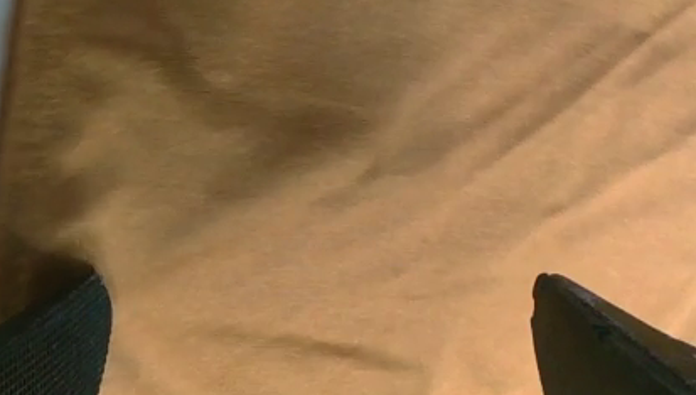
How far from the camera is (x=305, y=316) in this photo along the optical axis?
18.7cm

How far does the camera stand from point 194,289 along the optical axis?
16.4cm

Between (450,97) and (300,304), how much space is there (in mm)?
63

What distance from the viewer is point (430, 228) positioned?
0.631 ft

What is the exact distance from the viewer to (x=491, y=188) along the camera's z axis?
19.6 centimetres

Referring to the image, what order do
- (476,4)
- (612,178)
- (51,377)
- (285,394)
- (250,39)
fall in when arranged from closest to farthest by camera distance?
(51,377) → (250,39) → (476,4) → (285,394) → (612,178)

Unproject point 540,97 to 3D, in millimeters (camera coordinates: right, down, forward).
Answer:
(48, -25, 186)

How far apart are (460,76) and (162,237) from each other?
7.6 centimetres

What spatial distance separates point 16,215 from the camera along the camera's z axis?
13.2cm

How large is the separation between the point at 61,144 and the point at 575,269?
6.69 inches

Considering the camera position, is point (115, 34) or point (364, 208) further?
point (364, 208)

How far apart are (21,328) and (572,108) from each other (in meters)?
0.145

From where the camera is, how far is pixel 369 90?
0.517 ft

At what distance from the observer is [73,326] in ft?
0.409

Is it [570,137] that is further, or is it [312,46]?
[570,137]

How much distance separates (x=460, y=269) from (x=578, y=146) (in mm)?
47

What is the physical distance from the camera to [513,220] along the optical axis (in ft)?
0.685

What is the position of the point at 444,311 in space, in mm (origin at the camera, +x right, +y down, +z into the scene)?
(28, 33, 216)

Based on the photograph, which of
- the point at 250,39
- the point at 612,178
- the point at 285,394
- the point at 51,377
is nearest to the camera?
the point at 51,377

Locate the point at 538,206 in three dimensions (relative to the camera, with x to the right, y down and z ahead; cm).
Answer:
(5.4, 0.3, 21.1)

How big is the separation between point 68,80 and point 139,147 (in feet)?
0.064

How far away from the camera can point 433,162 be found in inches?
7.08

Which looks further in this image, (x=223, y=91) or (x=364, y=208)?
(x=364, y=208)
